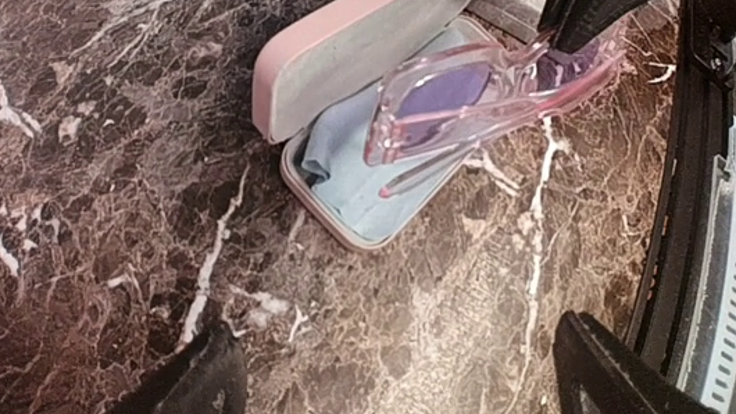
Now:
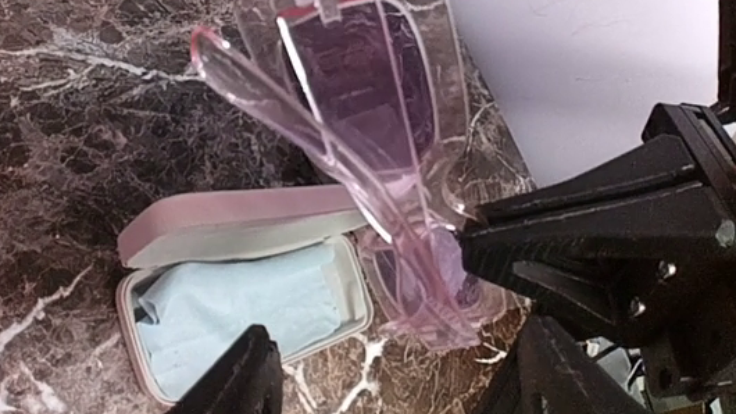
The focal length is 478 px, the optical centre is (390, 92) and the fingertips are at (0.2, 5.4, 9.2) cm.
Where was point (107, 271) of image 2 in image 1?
[265, 161]
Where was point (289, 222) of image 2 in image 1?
[401, 23]
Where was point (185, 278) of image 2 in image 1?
[333, 123]
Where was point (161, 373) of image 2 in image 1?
[357, 222]
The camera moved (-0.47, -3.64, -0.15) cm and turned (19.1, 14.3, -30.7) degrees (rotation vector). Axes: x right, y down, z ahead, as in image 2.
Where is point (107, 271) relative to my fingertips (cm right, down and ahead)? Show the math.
Match in image 1: (265, 161)
Lens distortion: too large to triangulate
Depth ~ 19.5 cm
Right of the camera ~ -13.9 cm
Down from the camera ~ 8.8 cm
From the fingertips = (right, down, depth) - fingertips = (-13.9, 8.8, 19.5) - (0.2, 5.4, 9.2) = (-14.1, 3.4, 10.3) cm
Between the fingers? no
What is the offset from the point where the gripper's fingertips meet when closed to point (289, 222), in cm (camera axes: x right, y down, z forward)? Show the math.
Match in image 1: (401, 23)
Lens distortion: too large to triangulate
Depth ~ 20.9 cm
Right of the camera ~ -4.6 cm
Down from the camera ~ 6.0 cm
From the fingertips = (right, down, depth) - fingertips = (-4.6, 6.0, 20.9) - (0.2, 5.4, 9.2) = (-4.8, 0.6, 11.7) cm
Between the fingers? no
